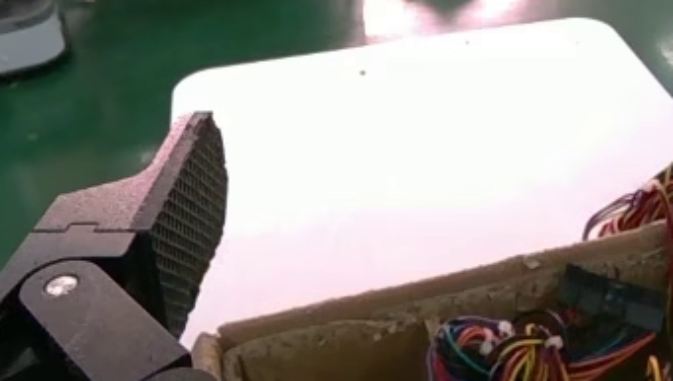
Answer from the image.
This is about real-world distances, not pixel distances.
Operator: Can you estimate how far the spot at pixel <48, 40> is from the spot at pixel <154, 2>?
Robot: Looks like 0.39 metres.
Operator: Can you estimate how far the spot at pixel <184, 48> is from the spot at pixel <20, 115>?
Robot: Looks like 0.45 metres.
Operator: Can you estimate how far the spot at pixel <170, 4> is from the spot at pixel <287, 139>?
Robot: Looks like 1.79 metres.
Operator: Which of the two, the spot at pixel <48, 40> or the spot at pixel <350, 97>, is further from the camera?
Robot: The spot at pixel <48, 40> is the farther one.
Operator: Which object lies further away from the lens, the spot at pixel <287, 139> or the spot at pixel <20, 115>?
Robot: That's the spot at pixel <20, 115>.
Operator: does the spot at pixel <154, 2> sit further than 2 metres away from the lens
Return a boolean.
Robot: True
